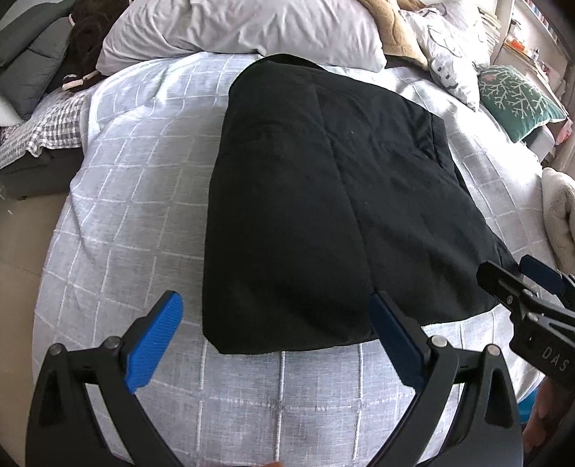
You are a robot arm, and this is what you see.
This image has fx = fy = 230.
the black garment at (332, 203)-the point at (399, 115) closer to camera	the black garment at (332, 203)
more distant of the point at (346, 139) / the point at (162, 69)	the point at (162, 69)
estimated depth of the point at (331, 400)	6.1 inches
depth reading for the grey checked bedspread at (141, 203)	9.7 inches
